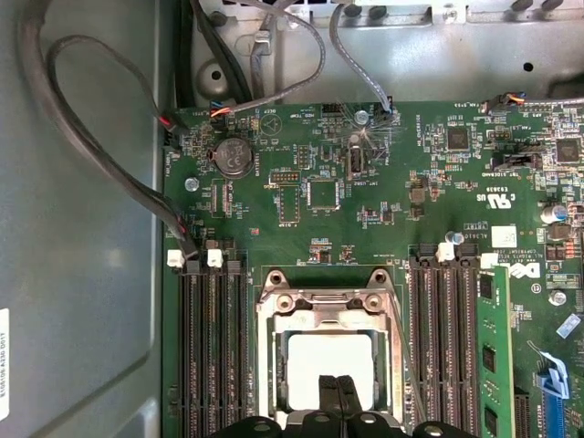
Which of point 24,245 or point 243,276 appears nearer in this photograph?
point 24,245

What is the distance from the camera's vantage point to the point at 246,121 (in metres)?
0.202

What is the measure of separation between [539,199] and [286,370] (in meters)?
0.162

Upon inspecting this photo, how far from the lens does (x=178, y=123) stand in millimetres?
186

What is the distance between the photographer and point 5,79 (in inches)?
3.92

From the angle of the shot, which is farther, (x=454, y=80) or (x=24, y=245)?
(x=454, y=80)

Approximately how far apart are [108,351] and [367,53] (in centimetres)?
20.8

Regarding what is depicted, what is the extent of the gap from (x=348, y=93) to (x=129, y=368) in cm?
18.7

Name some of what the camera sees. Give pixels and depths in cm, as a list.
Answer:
- cpu cover (329, 316): 18.7 cm
- green motherboard (300, 210): 19.8 cm

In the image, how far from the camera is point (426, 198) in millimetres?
195

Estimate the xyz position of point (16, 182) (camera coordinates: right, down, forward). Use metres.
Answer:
(-0.079, -0.011, 0.103)

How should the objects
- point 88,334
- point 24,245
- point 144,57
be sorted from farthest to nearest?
point 144,57, point 88,334, point 24,245

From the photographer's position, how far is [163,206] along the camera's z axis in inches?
5.83

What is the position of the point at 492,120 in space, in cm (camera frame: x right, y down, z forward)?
(10.9, -5.5, 19.6)

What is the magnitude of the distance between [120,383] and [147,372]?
0.026 meters

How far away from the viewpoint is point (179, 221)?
0.542 ft

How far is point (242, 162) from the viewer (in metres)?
0.195

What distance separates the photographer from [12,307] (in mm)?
101
